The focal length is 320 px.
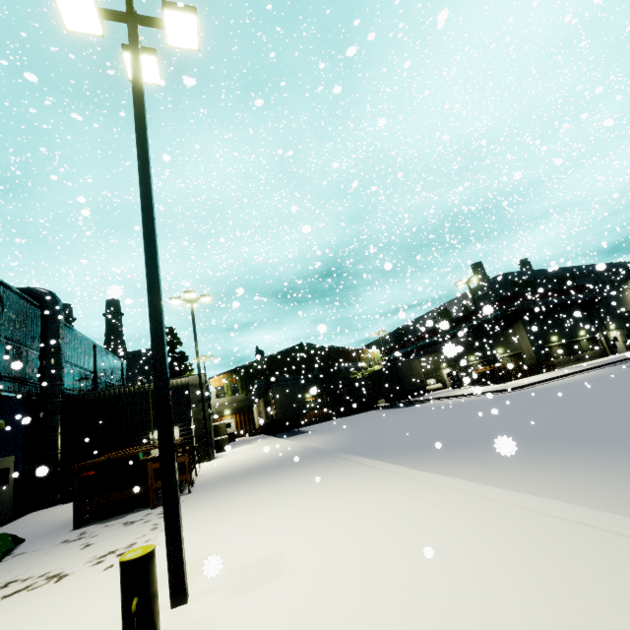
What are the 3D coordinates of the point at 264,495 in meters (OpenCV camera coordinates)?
(-1.23, 4.38, 7.64)

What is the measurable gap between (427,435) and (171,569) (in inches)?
426

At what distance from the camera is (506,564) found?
305cm

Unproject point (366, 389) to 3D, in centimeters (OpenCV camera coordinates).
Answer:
(589, 847, 3591)

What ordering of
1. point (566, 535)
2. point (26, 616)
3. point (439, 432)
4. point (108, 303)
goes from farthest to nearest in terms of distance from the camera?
1. point (108, 303)
2. point (439, 432)
3. point (26, 616)
4. point (566, 535)

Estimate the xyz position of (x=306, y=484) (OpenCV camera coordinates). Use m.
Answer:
(-0.21, 4.20, 7.79)

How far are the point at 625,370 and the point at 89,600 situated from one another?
27399 millimetres

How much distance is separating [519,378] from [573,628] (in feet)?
110

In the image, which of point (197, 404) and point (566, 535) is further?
point (197, 404)

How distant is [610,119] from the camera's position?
19.6ft

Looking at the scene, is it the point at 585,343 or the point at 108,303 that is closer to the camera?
the point at 585,343

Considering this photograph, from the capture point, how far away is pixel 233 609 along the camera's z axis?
3.30 meters

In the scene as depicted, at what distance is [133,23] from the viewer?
6066 millimetres

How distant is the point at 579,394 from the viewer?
1444cm

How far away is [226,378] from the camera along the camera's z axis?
129 ft

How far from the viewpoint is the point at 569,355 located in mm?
33438

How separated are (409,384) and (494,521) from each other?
86.3 ft

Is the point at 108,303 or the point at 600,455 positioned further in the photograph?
the point at 108,303

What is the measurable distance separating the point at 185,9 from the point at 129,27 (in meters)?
1.14

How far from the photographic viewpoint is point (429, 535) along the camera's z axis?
394 cm

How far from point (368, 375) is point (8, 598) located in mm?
31839

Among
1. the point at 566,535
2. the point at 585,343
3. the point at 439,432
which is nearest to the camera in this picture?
the point at 566,535

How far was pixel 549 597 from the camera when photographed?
99.6 inches
